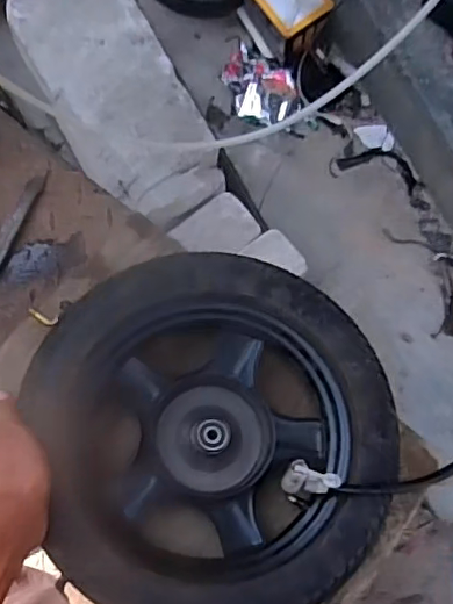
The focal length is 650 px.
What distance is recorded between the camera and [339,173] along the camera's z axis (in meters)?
1.252

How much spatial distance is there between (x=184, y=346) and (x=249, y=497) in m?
0.174

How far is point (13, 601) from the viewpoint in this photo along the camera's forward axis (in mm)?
865

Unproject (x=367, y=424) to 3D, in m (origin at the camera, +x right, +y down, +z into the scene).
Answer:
(0.133, 0.117, 0.607)

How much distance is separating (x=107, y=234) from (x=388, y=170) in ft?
2.315

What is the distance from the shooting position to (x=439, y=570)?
130.1 cm

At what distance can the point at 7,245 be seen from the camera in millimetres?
699

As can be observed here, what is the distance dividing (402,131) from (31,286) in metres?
0.831

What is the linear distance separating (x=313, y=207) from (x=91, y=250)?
61.4cm

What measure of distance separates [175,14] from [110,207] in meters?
0.703

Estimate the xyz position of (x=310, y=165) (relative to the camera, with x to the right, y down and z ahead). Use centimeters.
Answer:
(15.5, -24.7, 125.1)

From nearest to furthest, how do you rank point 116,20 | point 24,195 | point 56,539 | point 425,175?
point 56,539, point 24,195, point 116,20, point 425,175

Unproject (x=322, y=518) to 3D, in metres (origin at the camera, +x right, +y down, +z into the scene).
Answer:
(0.089, 0.203, 0.586)

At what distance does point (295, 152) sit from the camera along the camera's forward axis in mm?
1251

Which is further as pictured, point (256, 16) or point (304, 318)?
point (256, 16)

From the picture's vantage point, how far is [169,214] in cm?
106.8

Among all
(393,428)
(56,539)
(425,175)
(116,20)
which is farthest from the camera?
(425,175)

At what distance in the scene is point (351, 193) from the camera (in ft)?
4.076

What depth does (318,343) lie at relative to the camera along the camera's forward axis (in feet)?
2.088

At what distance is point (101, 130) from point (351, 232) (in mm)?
477

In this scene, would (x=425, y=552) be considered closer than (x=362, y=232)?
No

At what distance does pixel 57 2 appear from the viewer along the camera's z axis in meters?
1.132
